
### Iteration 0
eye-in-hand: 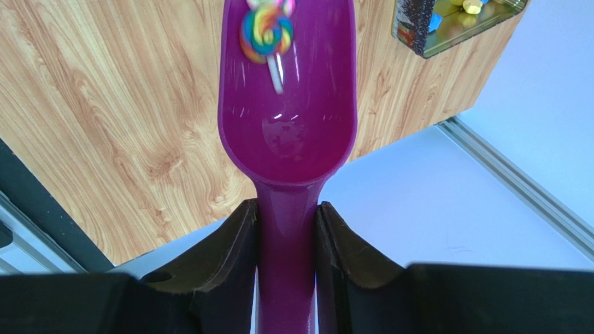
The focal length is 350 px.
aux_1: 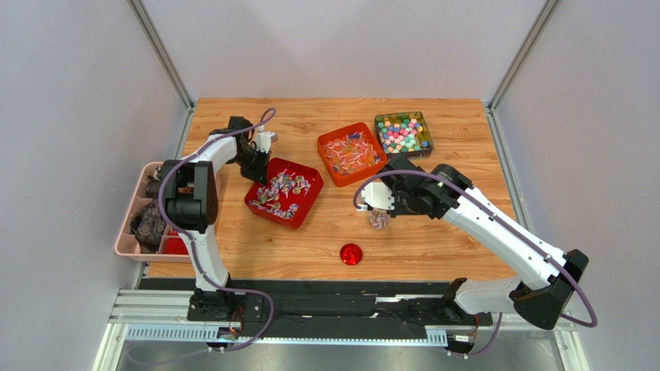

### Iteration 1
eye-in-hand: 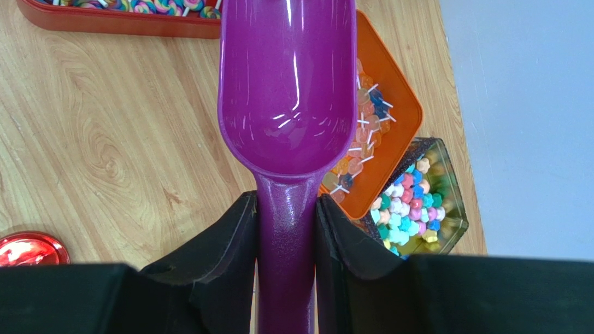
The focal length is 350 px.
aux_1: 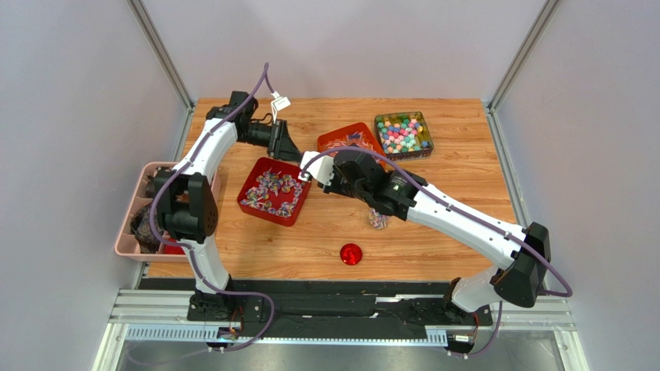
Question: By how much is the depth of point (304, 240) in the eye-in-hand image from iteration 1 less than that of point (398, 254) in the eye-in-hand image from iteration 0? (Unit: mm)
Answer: 461mm.

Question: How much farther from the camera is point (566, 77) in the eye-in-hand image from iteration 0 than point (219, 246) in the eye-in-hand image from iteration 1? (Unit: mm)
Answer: 462mm.

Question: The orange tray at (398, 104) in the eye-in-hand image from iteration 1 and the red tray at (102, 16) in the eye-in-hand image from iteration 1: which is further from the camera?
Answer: The orange tray.

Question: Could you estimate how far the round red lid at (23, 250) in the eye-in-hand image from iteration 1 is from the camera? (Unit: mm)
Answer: About 277mm.

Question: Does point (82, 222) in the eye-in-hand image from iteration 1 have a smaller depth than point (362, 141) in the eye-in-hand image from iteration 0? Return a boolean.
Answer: True

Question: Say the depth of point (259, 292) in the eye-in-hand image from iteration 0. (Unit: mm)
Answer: About 129mm.

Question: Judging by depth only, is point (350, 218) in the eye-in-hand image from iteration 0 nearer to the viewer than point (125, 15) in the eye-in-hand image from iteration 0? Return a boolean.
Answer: False

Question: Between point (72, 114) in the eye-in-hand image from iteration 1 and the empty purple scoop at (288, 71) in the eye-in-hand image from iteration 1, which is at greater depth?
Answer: Point (72, 114) in the eye-in-hand image from iteration 1.

